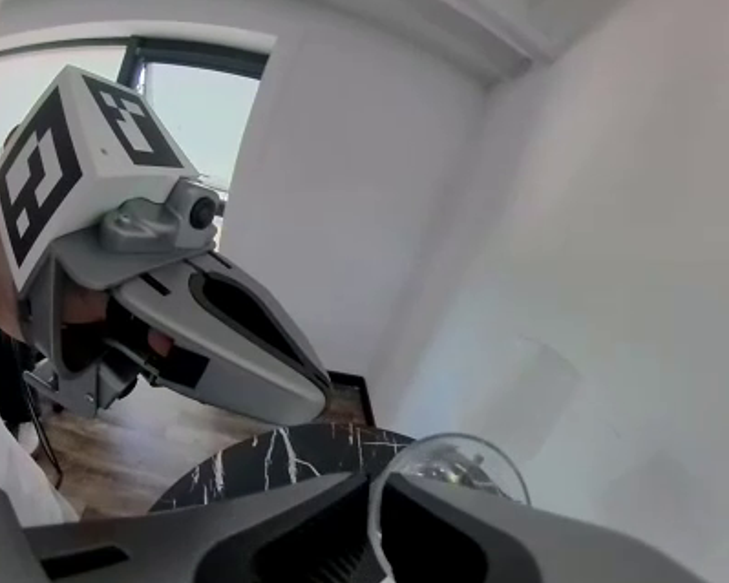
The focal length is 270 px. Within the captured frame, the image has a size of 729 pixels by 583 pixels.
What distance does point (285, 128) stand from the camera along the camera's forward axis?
126.0 cm

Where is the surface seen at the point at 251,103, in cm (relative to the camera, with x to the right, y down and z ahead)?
(-59.7, -100.8, 132.2)

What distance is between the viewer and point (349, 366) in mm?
1816

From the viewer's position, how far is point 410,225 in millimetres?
1524

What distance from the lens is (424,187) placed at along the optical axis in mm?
1458

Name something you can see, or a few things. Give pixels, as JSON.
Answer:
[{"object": "clear cup", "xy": [450, 457]}]

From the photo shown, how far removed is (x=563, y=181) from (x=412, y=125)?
0.875 m

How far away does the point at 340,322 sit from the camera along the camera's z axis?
168.6 cm

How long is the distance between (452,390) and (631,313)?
646 millimetres

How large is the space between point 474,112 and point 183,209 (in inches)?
65.67

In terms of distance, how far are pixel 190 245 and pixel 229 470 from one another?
458mm

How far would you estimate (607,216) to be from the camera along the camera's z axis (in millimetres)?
544

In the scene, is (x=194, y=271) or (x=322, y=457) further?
(x=322, y=457)

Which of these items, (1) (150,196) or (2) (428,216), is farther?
(2) (428,216)

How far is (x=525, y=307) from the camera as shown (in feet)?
2.409

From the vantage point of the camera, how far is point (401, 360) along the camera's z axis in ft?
4.651

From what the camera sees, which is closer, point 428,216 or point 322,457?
point 322,457

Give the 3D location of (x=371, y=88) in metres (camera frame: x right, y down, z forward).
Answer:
(0.023, -0.994, 1.239)
